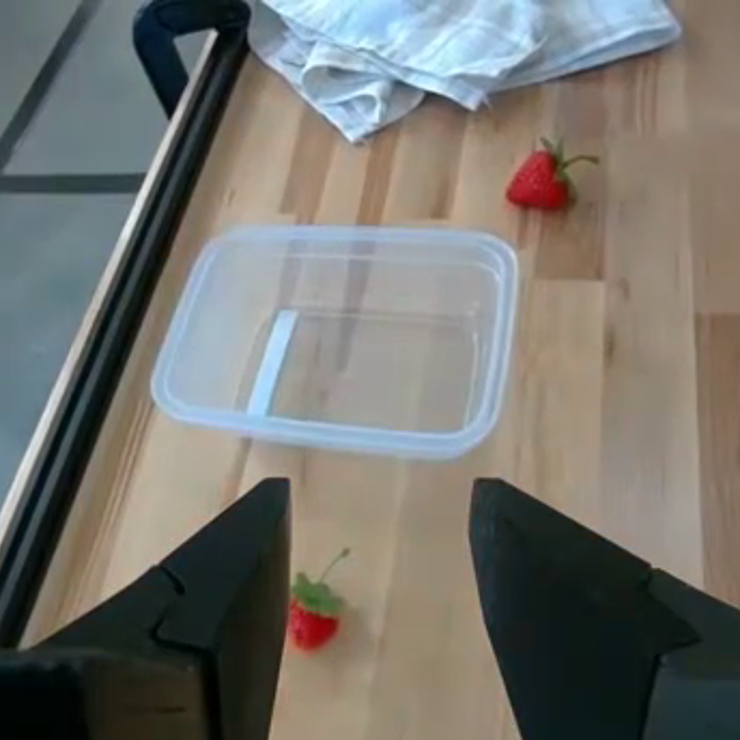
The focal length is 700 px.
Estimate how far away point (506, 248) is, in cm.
40.1
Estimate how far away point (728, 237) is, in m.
0.375
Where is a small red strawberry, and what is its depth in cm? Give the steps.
Pixel: (543, 186)
Endpoints: (523, 162), (575, 193)
Size in the image = √((575 - 523)² + (193 - 162)²) = 61 px
Real size ≈ 3.6 cm
Distance from the camera = focal length · real size / size in the image = 700 · 3.6 / 61 = 41.3 cm
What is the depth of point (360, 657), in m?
0.313
